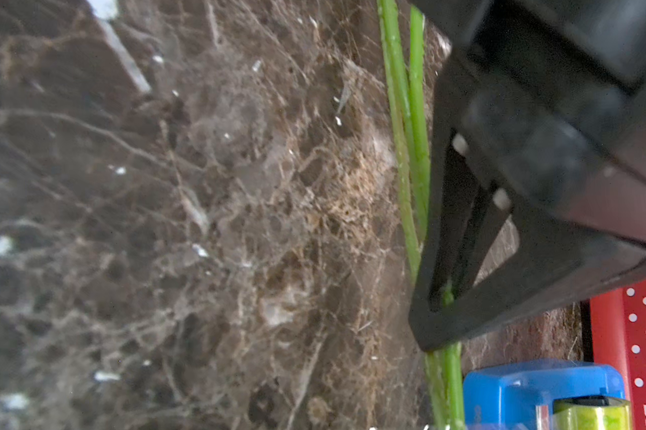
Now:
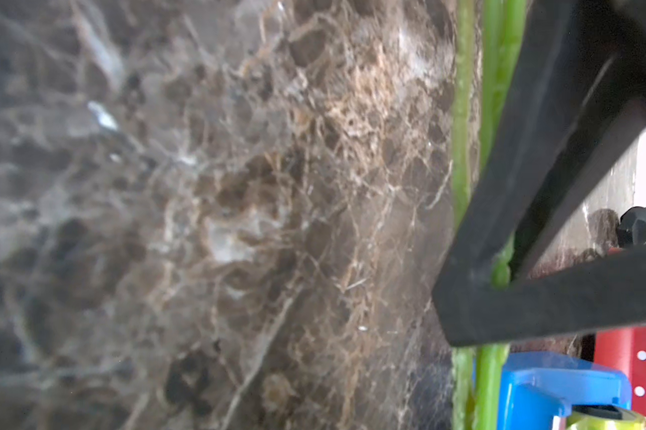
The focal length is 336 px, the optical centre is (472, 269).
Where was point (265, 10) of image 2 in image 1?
[282, 158]
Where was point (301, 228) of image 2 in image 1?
[322, 293]
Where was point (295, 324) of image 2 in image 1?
[325, 361]
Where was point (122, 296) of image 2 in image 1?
[219, 355]
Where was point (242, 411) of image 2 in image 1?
[296, 424]
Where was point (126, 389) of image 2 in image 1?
[226, 414]
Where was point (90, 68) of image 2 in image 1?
[191, 225]
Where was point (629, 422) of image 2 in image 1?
[614, 406]
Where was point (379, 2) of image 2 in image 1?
[356, 124]
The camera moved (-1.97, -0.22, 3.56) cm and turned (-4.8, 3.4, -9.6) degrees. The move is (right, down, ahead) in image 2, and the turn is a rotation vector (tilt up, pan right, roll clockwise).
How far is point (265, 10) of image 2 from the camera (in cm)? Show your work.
In image 1: (282, 158)
Lens distortion: small, but non-square pixels can throw off triangulation
Depth by eye ≈ 8.1 cm
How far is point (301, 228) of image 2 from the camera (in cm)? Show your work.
In image 1: (322, 293)
Lens distortion: small
Corrected for the turn = (322, 293) rotated by (4.8, -3.4, 9.6) degrees = (298, 237)
Parallax in y = 237 − 228 = 9 px, too small to triangulate
Depth by eye ≈ 9.0 cm
